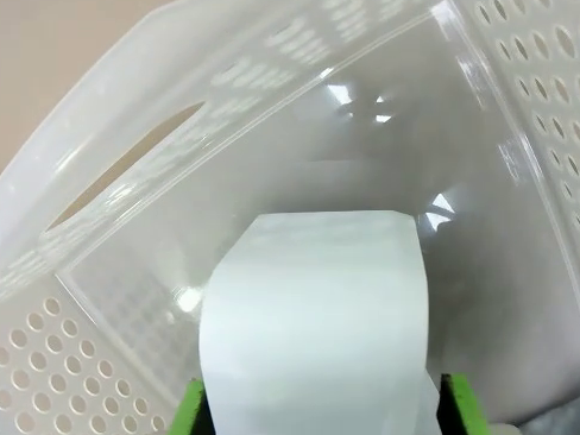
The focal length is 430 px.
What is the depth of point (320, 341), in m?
0.084
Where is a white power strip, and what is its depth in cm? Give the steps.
Position in the image: (313, 320)
Endpoints: (201, 369), (424, 369)
Span in the image = 424 - 201 = 223 px
Physical span ~ 4.7 cm
Depth = focal length * physical span / span in the image = 430 * 4.7 / 223 = 9.1 cm
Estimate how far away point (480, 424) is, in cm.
11.6
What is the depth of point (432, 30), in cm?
11.7
